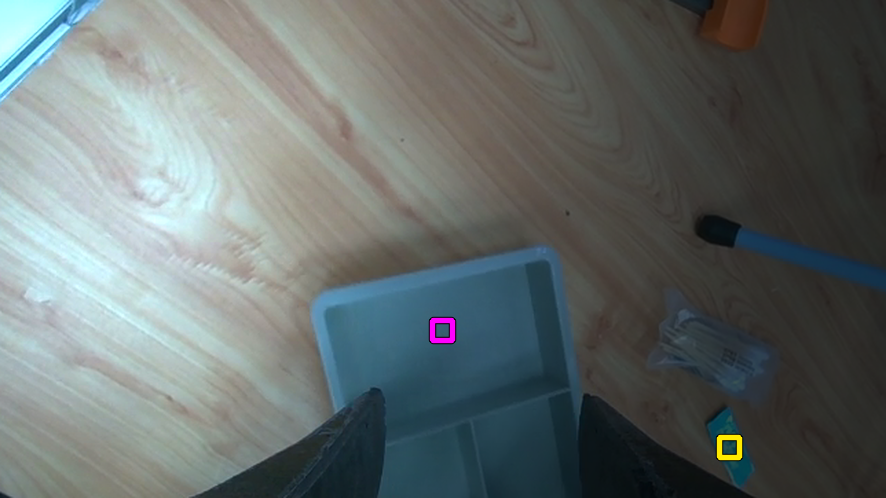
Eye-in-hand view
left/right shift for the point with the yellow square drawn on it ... 0.20 m to the right
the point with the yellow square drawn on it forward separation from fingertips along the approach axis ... 0.15 m
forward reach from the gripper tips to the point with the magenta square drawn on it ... 0.15 m
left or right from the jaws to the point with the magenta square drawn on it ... Left
